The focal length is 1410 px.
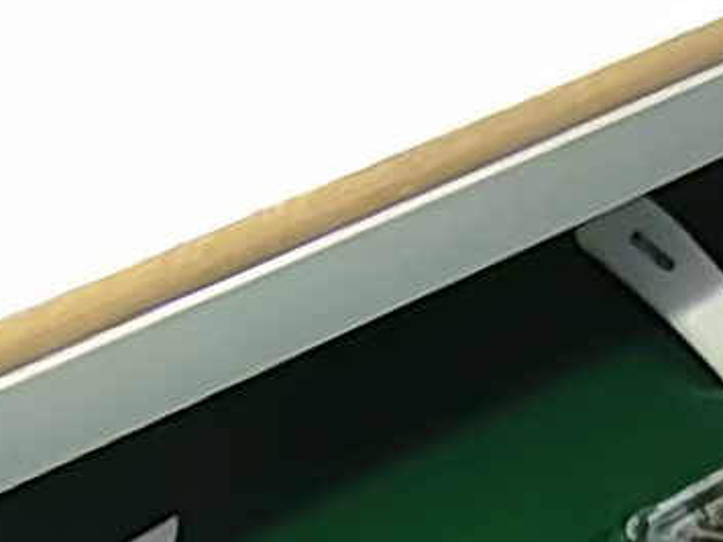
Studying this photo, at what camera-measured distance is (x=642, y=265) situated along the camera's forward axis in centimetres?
87.2

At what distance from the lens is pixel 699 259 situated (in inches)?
33.95

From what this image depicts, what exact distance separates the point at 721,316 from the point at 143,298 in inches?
24.62

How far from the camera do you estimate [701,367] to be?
0.864 meters

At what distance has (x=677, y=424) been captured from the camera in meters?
0.876

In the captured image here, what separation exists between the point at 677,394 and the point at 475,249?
1.690ft

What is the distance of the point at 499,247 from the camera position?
1.285 ft

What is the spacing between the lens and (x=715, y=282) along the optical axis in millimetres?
859

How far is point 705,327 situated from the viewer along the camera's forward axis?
2.825 feet

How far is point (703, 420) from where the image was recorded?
876 millimetres

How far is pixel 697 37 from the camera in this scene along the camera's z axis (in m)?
0.352

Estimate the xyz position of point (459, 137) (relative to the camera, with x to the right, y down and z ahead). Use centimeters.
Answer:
(2.2, -3.0, 32.1)

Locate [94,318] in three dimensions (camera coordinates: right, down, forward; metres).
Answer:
(-0.055, 0.010, 0.287)

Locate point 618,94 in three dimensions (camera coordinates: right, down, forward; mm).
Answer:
(62, -43, 346)
